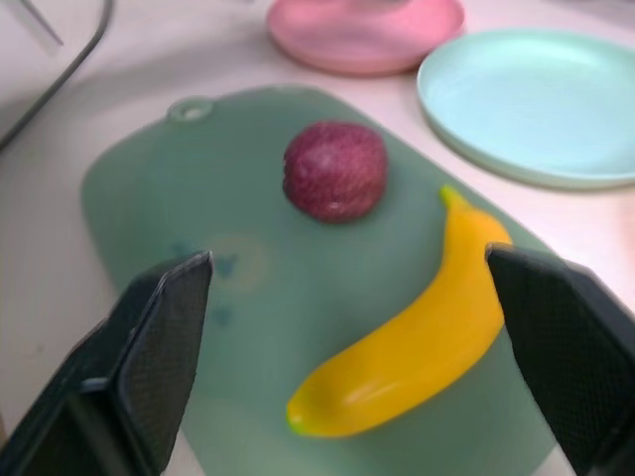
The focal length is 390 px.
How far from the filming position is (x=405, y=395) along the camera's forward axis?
0.500 ft

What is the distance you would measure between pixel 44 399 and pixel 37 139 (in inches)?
13.38

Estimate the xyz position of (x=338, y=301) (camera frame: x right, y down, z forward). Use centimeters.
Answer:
(1.4, 3.4, 20.8)

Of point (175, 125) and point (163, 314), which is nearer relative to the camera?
point (163, 314)

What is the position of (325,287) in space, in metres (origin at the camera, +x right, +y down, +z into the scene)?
(0.007, 0.027, 0.215)

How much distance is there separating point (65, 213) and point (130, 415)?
0.829ft

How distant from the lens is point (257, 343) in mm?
194

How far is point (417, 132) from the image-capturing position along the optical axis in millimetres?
300

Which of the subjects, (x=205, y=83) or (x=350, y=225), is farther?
(x=205, y=83)

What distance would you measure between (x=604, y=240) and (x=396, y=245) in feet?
0.408

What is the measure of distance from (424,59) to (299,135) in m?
0.193

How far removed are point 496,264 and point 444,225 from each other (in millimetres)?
148

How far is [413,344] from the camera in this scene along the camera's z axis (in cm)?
16.3

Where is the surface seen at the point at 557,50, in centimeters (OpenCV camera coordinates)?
(21.6, -16.6, 34.2)

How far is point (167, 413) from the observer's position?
2.71 inches

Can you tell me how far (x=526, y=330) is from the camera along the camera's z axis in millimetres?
81

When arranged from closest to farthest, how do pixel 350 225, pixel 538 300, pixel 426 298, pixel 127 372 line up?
pixel 127 372 < pixel 538 300 < pixel 426 298 < pixel 350 225

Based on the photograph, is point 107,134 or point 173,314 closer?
point 173,314

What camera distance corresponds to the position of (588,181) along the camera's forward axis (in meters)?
0.243

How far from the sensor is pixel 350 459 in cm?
16.0

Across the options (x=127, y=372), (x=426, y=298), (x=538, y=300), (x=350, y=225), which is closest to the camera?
(x=127, y=372)

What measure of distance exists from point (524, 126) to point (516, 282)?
265 millimetres

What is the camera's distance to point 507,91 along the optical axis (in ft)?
1.090
